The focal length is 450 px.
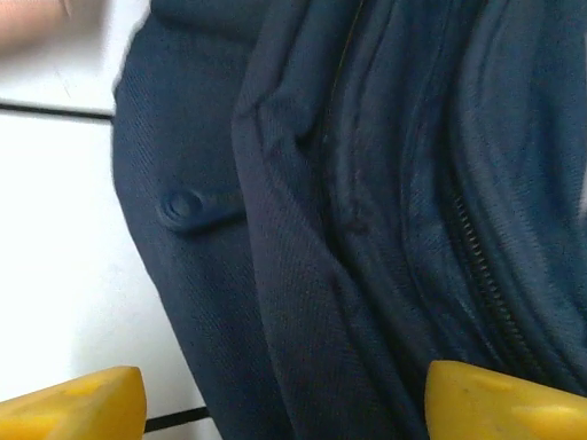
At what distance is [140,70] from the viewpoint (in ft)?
0.44

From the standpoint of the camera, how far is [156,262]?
4.94 inches

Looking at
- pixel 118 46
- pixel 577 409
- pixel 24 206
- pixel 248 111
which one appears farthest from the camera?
pixel 118 46

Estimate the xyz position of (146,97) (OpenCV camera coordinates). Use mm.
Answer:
(-43, -36, 131)

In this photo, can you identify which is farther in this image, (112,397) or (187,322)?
(187,322)

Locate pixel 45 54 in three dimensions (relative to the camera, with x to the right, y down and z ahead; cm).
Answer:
(-8.0, -5.3, 14.1)

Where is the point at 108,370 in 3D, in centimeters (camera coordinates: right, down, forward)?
(-3.6, 2.9, 8.5)

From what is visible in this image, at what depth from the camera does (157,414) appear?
5.41 inches

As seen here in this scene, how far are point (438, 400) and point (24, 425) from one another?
0.07 m

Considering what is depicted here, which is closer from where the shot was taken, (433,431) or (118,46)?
(433,431)

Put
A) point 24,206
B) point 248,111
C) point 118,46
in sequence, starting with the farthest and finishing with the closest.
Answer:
point 118,46 > point 24,206 > point 248,111

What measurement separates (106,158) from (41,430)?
0.313 ft

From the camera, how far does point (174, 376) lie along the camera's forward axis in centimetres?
14.3

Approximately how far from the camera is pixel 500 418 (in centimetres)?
6.7

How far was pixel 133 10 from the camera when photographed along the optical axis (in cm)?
16.2

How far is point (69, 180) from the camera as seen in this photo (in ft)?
0.45

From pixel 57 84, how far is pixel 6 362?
0.09 m

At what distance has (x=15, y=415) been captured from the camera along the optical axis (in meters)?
0.07

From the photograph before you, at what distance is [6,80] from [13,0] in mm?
26

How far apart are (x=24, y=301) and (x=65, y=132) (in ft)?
0.18

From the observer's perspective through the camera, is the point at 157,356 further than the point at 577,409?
Yes

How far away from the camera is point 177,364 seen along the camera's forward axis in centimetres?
14.4

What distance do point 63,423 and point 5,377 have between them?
0.07 meters
